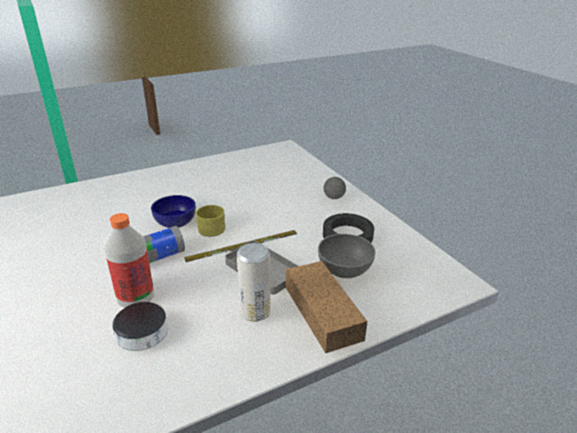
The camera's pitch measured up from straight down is 58°.
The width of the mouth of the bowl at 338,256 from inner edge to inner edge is 11 centimetres.
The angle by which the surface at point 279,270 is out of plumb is 90°.
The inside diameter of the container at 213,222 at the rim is 6 centimetres.
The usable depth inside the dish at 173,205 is 3 centimetres.
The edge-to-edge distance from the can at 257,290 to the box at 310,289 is 5 centimetres.
